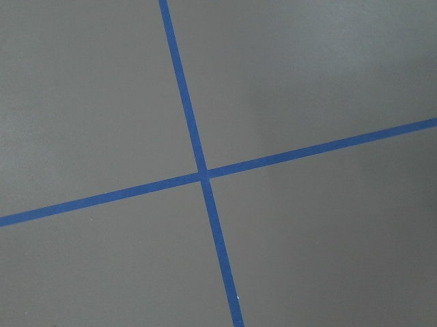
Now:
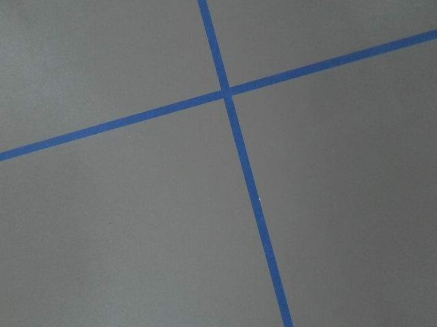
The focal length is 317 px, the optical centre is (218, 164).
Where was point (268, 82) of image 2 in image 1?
[248, 166]
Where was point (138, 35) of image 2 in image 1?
[113, 112]
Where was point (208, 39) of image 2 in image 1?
[187, 120]
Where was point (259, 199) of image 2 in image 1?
[238, 297]
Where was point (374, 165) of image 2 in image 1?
[361, 260]
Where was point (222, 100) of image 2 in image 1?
[198, 183]
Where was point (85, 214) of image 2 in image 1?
[24, 314]
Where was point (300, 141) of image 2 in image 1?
[281, 230]
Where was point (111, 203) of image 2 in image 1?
[59, 300]
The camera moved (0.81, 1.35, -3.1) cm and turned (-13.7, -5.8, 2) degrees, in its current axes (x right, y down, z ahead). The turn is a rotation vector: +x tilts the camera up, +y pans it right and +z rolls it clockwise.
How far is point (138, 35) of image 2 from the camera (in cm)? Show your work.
In image 1: (113, 112)
Lens distortion: small
With the camera's turn undone = (113, 112) rotated by (13.7, 5.8, -2) degrees = (139, 36)
Parallax in x = 139 − 138 = 1 px, too small to triangulate
Depth by eye ≈ 38.0 cm
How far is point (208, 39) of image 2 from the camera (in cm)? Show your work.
In image 1: (187, 120)
Lens distortion: small
With the camera's turn undone = (187, 120) rotated by (13.7, 5.8, -2) degrees = (215, 40)
Parallax in x = 215 − 208 = 7 px, too small to triangulate
Depth by eye ≈ 37.2 cm
